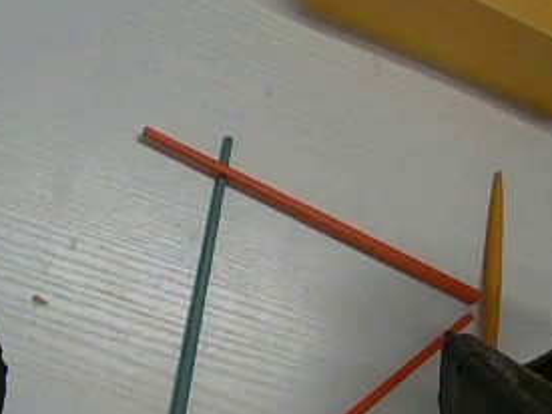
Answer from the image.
What's the 3D distance point [133, 131] to point [286, 392]? Report lengths in centimeters. Leave out the unit.
=> 14.1
Is the separation between point [199, 159] and the camera under 91 cm? True or false?
=> True.
What is the depth value of point [117, 314]? Report lengths in centimeters. Leave out the unit.
=> 34.8
